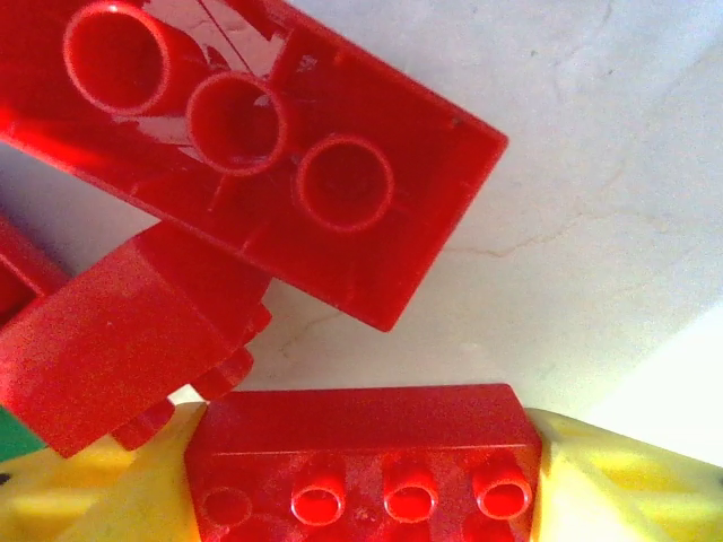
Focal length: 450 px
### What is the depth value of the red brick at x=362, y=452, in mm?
77 millimeters

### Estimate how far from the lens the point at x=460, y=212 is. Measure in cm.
6.0 centimeters

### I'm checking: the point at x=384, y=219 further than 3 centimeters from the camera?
yes

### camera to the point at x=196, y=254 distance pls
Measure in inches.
2.4 inches

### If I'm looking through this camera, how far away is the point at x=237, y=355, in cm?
6.5 centimeters

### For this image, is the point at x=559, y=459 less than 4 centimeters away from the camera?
no

